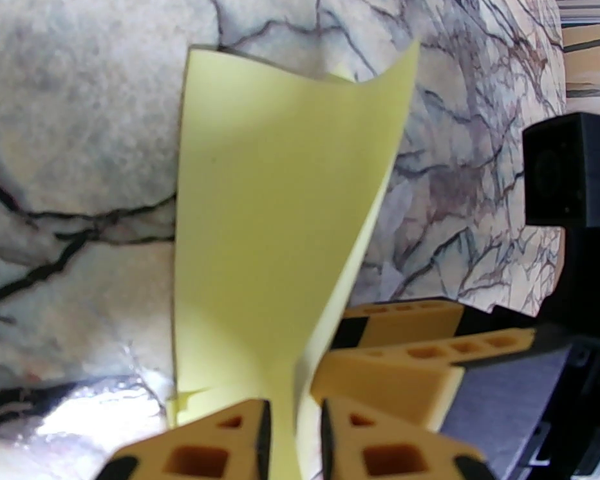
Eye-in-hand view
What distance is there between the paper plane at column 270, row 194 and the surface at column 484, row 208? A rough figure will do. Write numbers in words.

two hundred millimetres

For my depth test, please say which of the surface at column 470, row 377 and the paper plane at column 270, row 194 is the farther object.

the paper plane at column 270, row 194

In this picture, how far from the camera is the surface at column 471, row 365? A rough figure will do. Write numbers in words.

ninety-four millimetres

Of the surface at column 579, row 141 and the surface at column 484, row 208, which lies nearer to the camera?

the surface at column 579, row 141

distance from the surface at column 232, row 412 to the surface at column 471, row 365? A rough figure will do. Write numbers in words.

fifty-six millimetres

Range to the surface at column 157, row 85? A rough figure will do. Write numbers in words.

one hundred three millimetres

